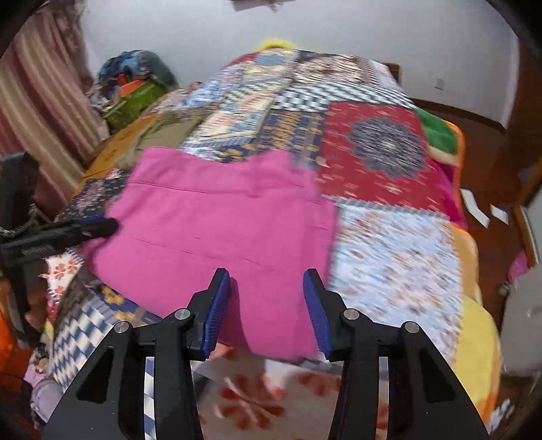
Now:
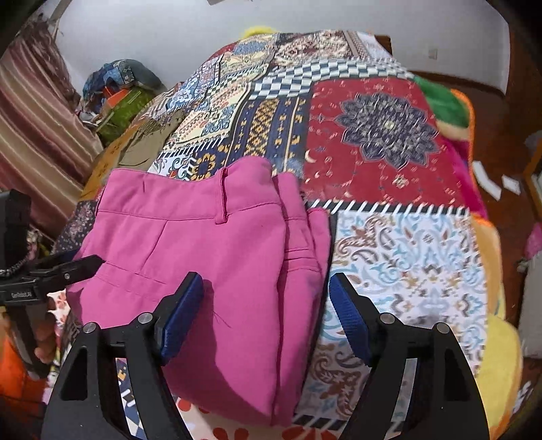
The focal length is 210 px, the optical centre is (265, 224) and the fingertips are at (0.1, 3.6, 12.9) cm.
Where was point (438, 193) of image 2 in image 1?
[425, 202]
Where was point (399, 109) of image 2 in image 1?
[399, 133]
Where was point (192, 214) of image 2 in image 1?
[228, 189]
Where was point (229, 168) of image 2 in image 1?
[263, 157]
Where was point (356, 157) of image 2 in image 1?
[361, 167]
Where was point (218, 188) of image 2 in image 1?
[253, 170]
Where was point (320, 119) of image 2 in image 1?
[333, 133]
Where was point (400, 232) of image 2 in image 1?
[392, 226]
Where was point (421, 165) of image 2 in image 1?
[413, 179]
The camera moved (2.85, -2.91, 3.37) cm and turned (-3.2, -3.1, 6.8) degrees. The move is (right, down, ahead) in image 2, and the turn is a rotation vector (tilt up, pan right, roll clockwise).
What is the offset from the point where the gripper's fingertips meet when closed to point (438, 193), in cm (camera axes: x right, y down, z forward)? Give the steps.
Same point in image 1: (425, 202)
Lens distortion: too large to triangulate
Depth ≈ 13.4 cm
Right of the camera ≈ 15.0 cm
Down from the camera ≈ -2.6 cm
From the fingertips = (right, down, depth) - fingertips = (15.0, -2.6, 13.4) - (0.1, 3.6, 12.9) = (14.9, -6.2, 0.5) cm
Between the fingers? no
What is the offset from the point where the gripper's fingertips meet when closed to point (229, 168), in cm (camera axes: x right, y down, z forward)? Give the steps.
Same point in image 1: (263, 157)
Lens distortion: small
Corrected for the turn = (263, 157) rotated by (3.2, 3.1, -6.8) degrees = (266, 144)
Parallax in x = 266 - 229 = 37 px
Pixels from centre = 266 - 265 = 1 px
Depth = (focal length * move right - pixels from centre * move ahead) / parallax = (210 * 2.85 - 1 * 3.37) / 37 = (598.5 - 3.37) / 37 = 595.13 / 37 = 16.1 cm
Right of the camera = (x - centre x) * depth / focal length = (229 - 265) * 16.1 / 210 = -2.8 cm
Down from the camera = (y - centre y) * depth / focal length = (168 - 224) * 16.1 / 210 = -4.3 cm
From the fingertips = (right, down, depth) - fingertips = (-2.8, -4.3, 16.1) - (0.1, 3.6, 12.9) = (-2.9, -7.9, 3.2) cm
Between the fingers? no
